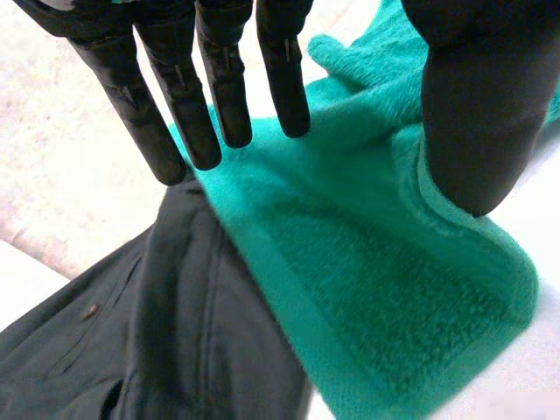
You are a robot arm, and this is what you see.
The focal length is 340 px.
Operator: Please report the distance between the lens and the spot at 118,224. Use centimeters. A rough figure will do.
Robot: 61 centimeters
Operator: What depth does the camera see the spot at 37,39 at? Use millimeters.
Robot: 496 millimeters
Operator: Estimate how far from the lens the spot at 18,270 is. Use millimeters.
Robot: 528 millimeters
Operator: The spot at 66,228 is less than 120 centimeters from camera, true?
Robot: yes
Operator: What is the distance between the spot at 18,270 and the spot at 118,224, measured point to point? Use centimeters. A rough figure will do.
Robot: 16 centimeters
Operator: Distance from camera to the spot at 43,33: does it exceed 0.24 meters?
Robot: yes
